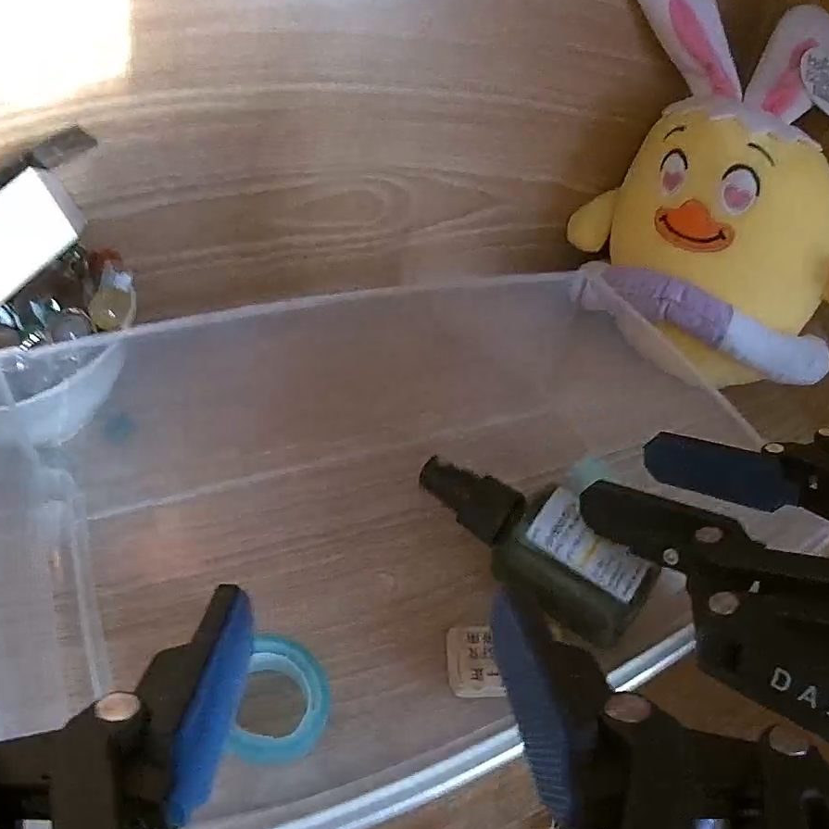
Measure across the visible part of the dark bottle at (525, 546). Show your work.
True span: about 3.9 cm
Endpoints: (500, 582), (566, 489)
Apparent span = sqrt((566 - 500)^2 + (582 - 489)^2) = 114 px
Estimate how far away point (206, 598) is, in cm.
19.4
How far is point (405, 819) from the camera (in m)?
0.150
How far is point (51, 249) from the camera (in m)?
0.175
